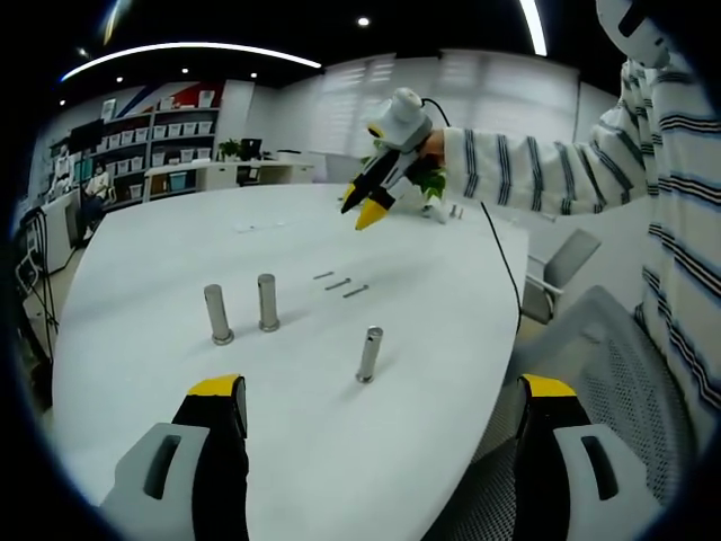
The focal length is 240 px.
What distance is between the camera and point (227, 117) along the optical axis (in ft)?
11.584

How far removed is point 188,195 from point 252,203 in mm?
365

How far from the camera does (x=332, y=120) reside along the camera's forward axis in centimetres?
327.1

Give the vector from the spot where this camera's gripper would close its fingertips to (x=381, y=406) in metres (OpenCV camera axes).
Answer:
(0.001, 0.062, 0.084)

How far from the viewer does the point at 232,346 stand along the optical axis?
0.708 feet

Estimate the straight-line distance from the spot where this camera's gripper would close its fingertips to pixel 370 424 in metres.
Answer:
0.096

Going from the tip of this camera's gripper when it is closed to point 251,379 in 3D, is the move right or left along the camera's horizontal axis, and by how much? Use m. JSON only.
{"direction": "left", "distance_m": 0.122}

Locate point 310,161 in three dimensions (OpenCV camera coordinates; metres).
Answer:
(-1.148, -1.984, 3.698)

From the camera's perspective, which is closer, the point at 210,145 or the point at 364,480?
the point at 364,480

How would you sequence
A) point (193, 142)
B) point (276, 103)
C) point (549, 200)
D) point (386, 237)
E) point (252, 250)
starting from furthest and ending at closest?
point (276, 103) > point (193, 142) > point (386, 237) > point (252, 250) > point (549, 200)

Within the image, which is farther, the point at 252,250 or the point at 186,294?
the point at 252,250

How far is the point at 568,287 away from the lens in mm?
987

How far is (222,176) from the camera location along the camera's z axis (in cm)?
224.6

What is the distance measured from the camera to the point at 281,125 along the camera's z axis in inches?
162.59

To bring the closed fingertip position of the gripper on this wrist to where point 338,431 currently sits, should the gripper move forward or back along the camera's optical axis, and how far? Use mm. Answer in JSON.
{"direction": "forward", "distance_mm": 52}

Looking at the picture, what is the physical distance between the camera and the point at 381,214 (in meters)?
0.329

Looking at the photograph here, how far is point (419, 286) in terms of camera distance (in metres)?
0.424

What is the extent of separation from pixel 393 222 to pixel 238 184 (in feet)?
12.041

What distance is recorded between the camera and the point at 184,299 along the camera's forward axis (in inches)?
9.89

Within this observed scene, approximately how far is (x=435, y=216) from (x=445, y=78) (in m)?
2.435

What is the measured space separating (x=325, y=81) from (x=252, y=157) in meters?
1.931

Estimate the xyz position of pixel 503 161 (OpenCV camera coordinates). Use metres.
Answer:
(0.170, -0.154, 0.263)

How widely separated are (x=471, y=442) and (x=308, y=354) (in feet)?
0.619

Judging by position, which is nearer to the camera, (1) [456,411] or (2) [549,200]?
(1) [456,411]

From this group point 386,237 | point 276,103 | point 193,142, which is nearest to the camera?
point 386,237

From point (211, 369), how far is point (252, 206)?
25.11 inches

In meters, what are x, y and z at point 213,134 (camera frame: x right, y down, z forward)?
(-3.433, -2.976, 3.483)
